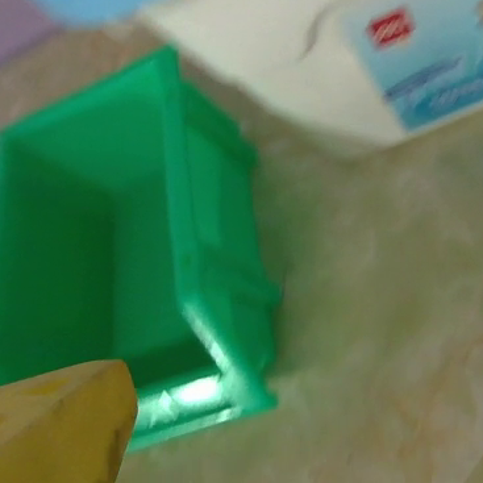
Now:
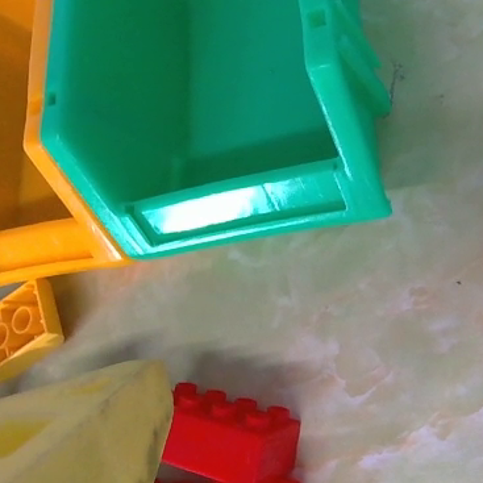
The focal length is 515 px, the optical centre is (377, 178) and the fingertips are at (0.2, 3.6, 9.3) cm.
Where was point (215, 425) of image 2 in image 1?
out of view
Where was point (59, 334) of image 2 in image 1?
out of view
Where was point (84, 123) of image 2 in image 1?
[2, 355]
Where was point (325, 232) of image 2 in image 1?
[231, 424]
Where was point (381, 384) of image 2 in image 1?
out of view
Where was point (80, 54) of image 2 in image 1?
[1, 295]
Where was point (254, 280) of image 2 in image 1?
[173, 479]
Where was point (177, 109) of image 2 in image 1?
[99, 318]
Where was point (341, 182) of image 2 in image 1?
[224, 383]
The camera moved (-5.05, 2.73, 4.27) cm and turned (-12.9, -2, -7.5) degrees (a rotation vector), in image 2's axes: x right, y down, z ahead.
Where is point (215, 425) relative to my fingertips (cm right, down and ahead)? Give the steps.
In image 1: out of view, so can't triangulate
Estimated depth ≈ 19.6 cm
Right of the camera = (x - centre x) × depth / focal length = (215 - 377) × 19.6 / 515 = -6.2 cm
Down from the camera = (y - centre y) × depth / focal length = (425 - 178) × 19.6 / 515 = 9.4 cm
Offset = (right, down, depth) - fingertips = (-6.2, 9.4, 19.6) - (0.2, 3.6, 9.3) = (-6.4, 5.8, 10.3) cm
Between the fingers? no
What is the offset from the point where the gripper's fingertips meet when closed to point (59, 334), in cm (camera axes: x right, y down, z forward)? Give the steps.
In image 1: out of view, so can't triangulate
Estimated depth ≈ 25.2 cm
Right of the camera ≈ -15.8 cm
Down from the camera ≈ 7.8 cm
Offset = (right, down, depth) - fingertips = (-15.8, 7.8, 25.2) - (0.2, 3.6, 9.3) = (-16.0, 4.2, 15.9) cm
Between the fingers? no
